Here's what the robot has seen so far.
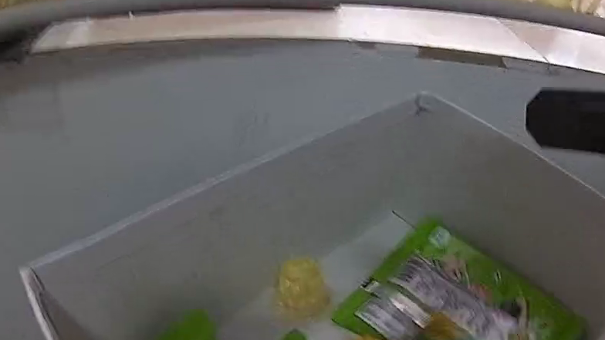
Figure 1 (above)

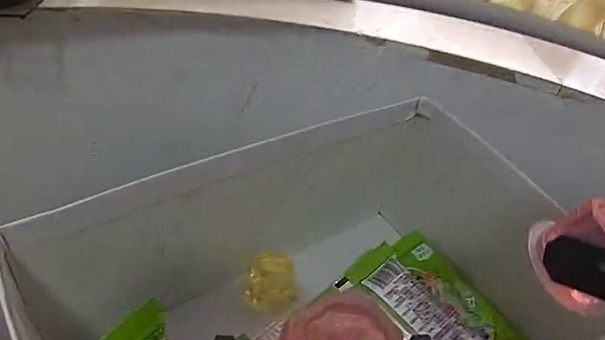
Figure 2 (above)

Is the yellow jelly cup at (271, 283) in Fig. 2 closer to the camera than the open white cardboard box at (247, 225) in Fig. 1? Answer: No
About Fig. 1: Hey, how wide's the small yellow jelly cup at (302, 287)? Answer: Approximately 3.5 centimeters
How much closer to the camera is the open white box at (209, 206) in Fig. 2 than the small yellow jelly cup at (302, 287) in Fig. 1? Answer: 5.8 centimeters
